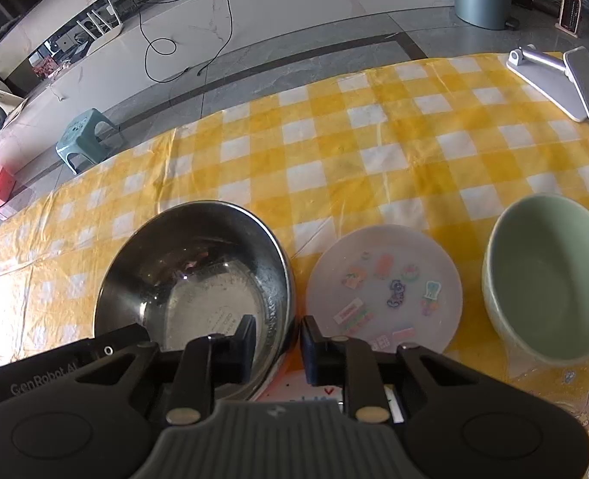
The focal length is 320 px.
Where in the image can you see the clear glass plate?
[584,418]

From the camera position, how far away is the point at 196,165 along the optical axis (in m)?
0.304

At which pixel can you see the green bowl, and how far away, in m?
[552,282], 0.160 m

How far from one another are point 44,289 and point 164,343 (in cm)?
24.8

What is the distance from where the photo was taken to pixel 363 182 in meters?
0.244

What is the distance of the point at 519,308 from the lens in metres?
0.163

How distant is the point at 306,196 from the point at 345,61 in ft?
3.016

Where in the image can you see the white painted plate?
(305, 389)

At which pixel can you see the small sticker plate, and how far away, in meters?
(384, 290), 0.199 meters

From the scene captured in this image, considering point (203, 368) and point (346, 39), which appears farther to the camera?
point (346, 39)

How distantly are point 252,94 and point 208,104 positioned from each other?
0.171 meters

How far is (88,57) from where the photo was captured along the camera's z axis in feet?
3.342

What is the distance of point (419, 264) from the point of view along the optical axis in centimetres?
19.8

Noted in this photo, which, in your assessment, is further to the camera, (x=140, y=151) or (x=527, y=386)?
(x=140, y=151)

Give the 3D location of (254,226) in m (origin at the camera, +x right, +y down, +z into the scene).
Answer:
(-0.019, -0.006, 0.154)

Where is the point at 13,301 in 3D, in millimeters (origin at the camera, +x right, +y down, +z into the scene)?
(-384, 83, 310)

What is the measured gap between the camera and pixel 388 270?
0.663ft

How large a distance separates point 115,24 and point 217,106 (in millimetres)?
740

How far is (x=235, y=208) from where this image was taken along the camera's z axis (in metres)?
0.158

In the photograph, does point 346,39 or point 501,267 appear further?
point 346,39

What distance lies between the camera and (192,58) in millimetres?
1161
